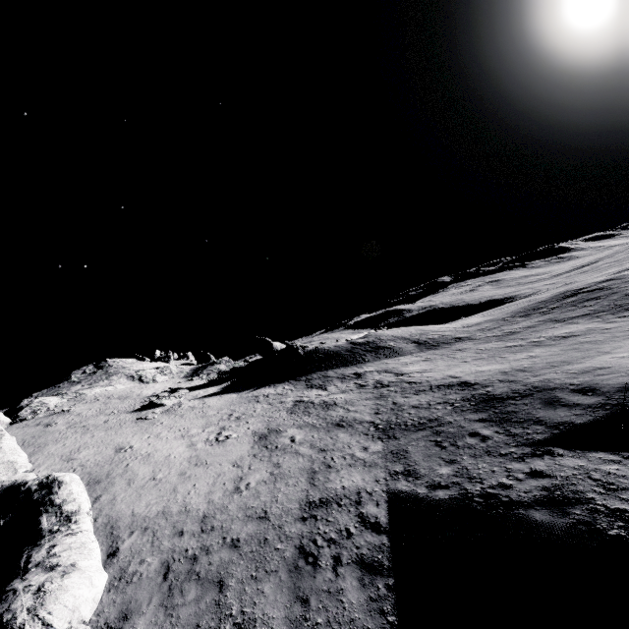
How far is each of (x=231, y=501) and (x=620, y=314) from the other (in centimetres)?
2390

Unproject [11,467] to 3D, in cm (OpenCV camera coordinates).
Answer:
(-1671, 842, 1733)

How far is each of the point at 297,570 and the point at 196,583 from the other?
109 inches

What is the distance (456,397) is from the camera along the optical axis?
48.9 ft

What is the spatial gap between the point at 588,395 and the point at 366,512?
7855mm

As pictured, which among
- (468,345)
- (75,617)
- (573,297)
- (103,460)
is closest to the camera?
(75,617)

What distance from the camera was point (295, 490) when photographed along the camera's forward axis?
426 inches

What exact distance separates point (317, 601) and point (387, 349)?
25681 millimetres

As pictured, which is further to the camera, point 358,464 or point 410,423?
point 410,423

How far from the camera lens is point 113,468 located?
15.9m

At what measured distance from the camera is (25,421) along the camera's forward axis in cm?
2811

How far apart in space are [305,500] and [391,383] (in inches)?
498

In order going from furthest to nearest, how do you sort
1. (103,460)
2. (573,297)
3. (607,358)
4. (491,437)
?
(573,297) > (103,460) > (607,358) > (491,437)

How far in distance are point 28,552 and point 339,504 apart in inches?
384

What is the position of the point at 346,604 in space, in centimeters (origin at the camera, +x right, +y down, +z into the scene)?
(66, 598, 648)

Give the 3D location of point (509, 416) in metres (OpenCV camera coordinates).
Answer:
(6.83, 3.56, 11.01)

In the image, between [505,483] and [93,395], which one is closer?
[505,483]

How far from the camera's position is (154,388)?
3662 centimetres

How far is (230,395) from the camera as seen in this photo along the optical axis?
96.4 ft

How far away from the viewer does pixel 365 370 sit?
27.4 metres

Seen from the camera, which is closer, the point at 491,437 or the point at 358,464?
the point at 491,437

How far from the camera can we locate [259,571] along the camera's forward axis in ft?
25.9

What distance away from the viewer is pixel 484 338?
2611cm
